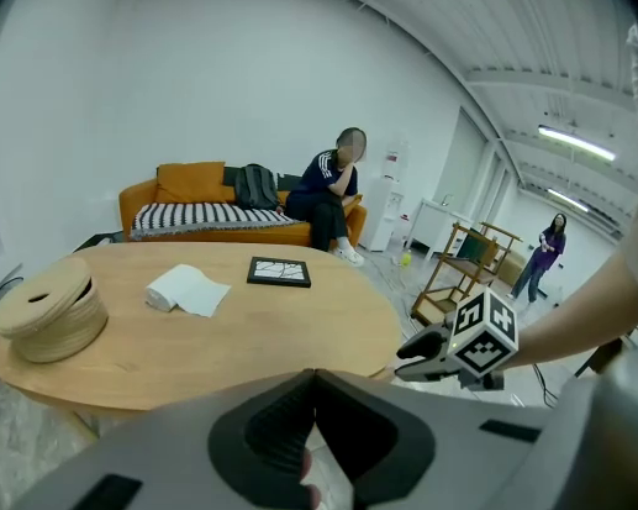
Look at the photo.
camera range to the orange sofa @ x=199, y=189	1.23 meters.
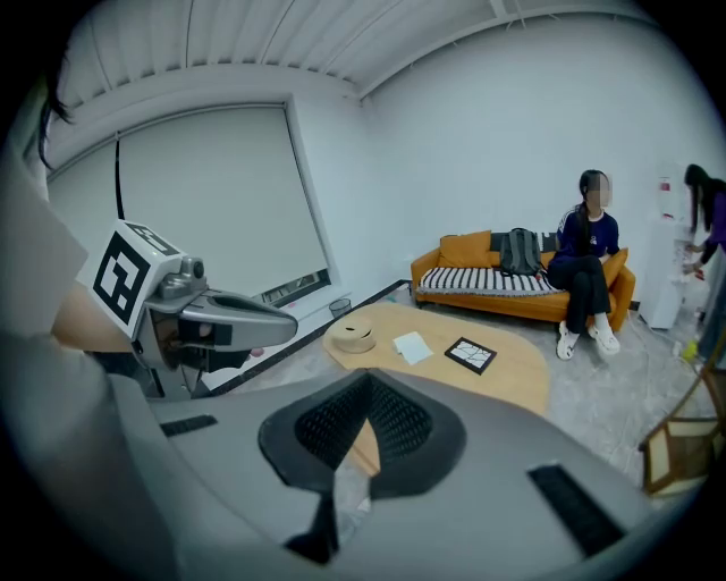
camera range to the table @ x=499, y=364	0.45 meters.
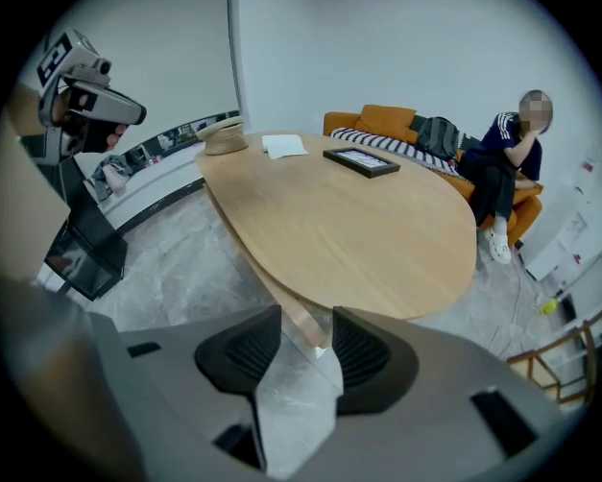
camera range to the point at x=296, y=104	1.28 meters.
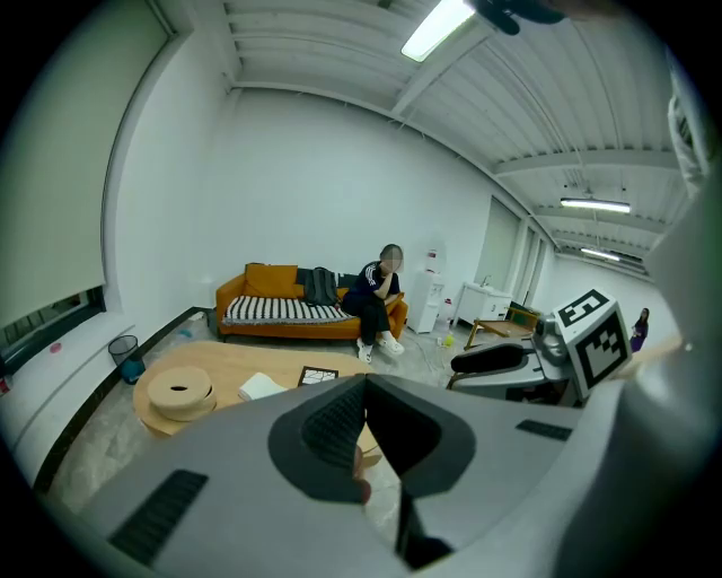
camera range to the table @ x=231, y=374	0.53 meters.
